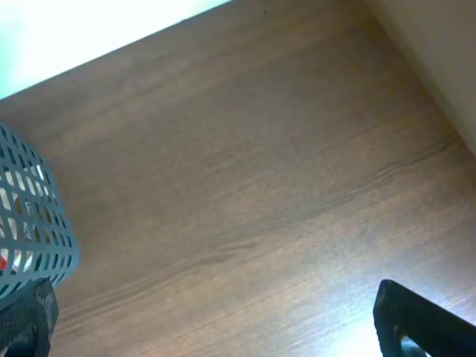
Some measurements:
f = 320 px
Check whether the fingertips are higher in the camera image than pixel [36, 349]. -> yes
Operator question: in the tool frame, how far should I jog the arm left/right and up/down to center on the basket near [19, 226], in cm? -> left 19.5, then down 10.3
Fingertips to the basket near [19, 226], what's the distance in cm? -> 29.3
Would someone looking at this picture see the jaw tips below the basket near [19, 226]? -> yes
